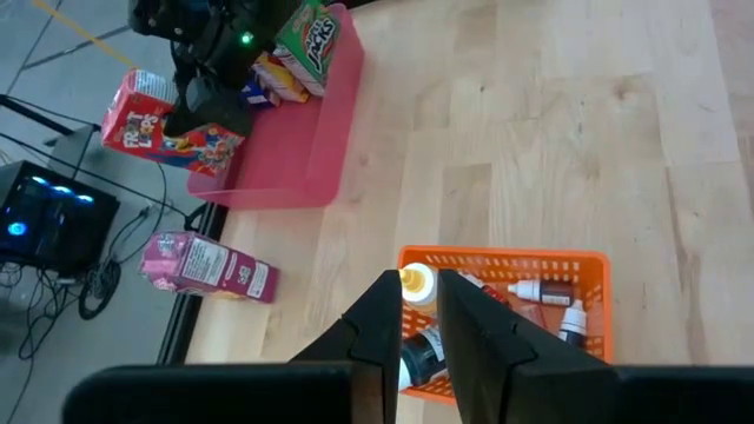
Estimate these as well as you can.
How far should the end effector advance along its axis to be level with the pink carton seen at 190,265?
Approximately 20.6 cm.
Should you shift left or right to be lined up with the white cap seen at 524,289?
Right.
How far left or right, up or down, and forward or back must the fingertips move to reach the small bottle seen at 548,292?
Right by 11.9 cm, down by 10.1 cm, forward by 16.0 cm.
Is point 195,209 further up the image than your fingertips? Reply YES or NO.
YES.
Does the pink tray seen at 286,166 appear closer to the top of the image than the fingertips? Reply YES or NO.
YES.
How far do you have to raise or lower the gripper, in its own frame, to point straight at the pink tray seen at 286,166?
Down by 5.4 cm.
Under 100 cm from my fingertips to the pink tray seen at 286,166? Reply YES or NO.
YES.
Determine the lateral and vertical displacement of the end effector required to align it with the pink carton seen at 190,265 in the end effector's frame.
Left by 18.0 cm, down by 10.2 cm.
